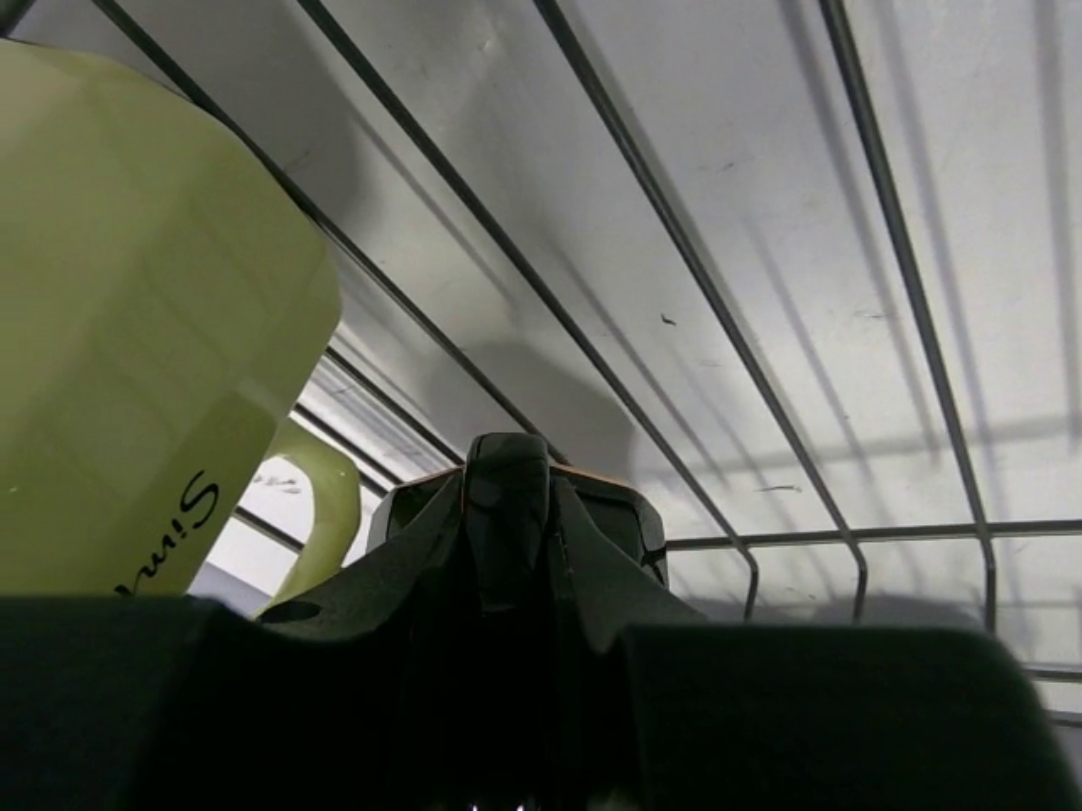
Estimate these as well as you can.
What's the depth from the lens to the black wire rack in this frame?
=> Estimated at 27.2 centimeters.
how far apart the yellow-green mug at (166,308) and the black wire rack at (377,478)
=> 18.1 centimeters or so.
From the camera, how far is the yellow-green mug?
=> The yellow-green mug sits about 9.7 centimeters away.
